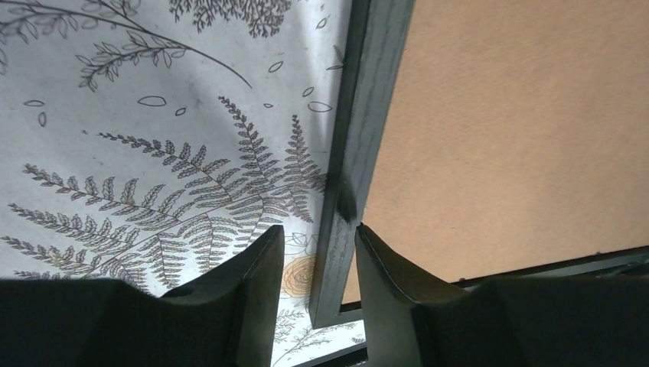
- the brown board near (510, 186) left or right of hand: right
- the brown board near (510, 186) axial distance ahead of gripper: 4 cm
